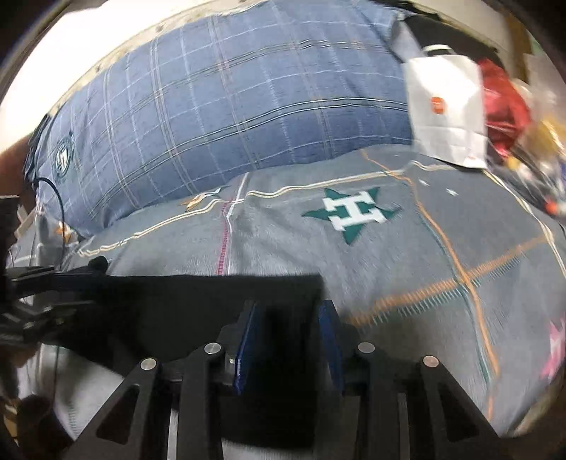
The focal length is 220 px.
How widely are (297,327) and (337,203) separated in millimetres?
159

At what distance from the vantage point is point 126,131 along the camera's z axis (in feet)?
1.177

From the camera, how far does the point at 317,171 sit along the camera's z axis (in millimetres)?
332

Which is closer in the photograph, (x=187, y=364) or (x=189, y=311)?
(x=187, y=364)

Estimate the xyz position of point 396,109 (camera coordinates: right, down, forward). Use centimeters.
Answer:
(25.0, -31.3, 36.5)

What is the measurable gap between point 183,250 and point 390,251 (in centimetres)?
22.8

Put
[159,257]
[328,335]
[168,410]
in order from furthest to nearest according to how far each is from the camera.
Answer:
[159,257] > [328,335] > [168,410]

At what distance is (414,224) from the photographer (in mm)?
196

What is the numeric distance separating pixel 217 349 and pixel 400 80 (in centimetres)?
57.3

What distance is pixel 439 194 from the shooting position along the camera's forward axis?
22.5cm

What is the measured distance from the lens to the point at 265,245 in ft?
0.717

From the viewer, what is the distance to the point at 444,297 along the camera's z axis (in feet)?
0.455

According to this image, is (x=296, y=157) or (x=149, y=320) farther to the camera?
(x=296, y=157)

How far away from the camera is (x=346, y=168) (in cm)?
31.8

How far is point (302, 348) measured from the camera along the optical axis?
0.130 meters

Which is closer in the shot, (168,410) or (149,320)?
(168,410)

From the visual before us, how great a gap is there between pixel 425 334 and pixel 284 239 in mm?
156

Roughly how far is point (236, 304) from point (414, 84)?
490mm

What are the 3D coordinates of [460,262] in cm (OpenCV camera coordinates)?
(16.2, 1.1, 15.4)

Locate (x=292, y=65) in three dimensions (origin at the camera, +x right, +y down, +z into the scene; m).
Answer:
(0.016, -0.377, 0.329)

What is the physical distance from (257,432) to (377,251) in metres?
0.170

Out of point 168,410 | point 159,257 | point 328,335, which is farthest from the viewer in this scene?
point 159,257

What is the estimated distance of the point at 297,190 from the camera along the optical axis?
28.8 centimetres
